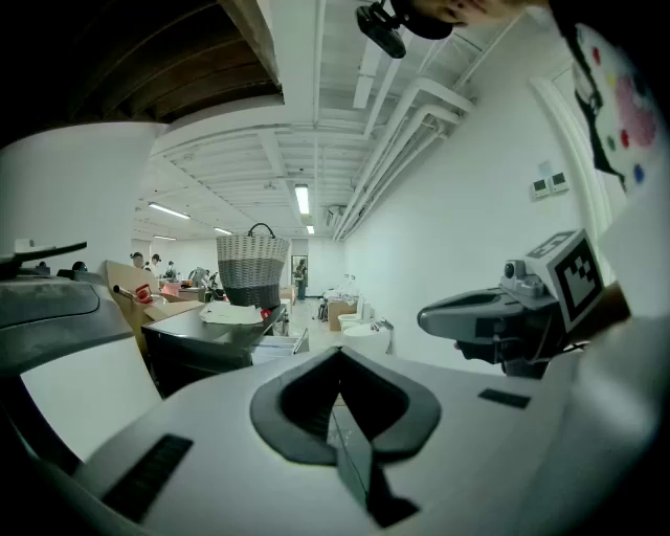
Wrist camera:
(1) What's the camera depth reading for the point at (204,330) in m? No need to be exact.
Solution: around 0.48 m
(2) Between the drawer @ (275,342) and the wicker basket @ (253,269), what's the distance in m? No need to be exact.
Solution: around 0.40 m
(3) Can you tell how far the drawer @ (275,342) is from the camera in m? No need to be exact.
Solution: around 0.56 m
(4) Is the wicker basket @ (253,269) less than 1.7 m from the camera? Answer yes or no.
Solution: yes
(5) Give me the range from the camera to the point at (337,248). (in m) No need to be exact.
Solution: around 4.87 m
